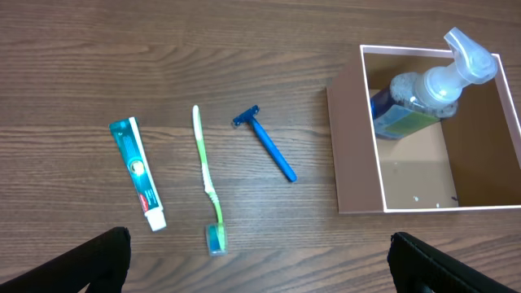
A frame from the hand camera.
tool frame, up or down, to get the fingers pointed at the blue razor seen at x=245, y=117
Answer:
Down
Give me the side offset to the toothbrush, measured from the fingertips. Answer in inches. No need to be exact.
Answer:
3 inches to the left
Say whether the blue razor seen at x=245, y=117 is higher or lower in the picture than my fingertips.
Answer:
Higher
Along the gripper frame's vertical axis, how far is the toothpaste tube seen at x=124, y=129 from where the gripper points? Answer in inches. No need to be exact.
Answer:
2 inches down
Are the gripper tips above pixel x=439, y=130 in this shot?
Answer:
No
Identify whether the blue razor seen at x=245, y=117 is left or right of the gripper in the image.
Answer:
Left
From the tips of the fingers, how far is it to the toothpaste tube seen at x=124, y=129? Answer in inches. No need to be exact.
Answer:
12 inches
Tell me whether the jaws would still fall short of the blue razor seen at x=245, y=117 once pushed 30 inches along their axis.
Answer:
No
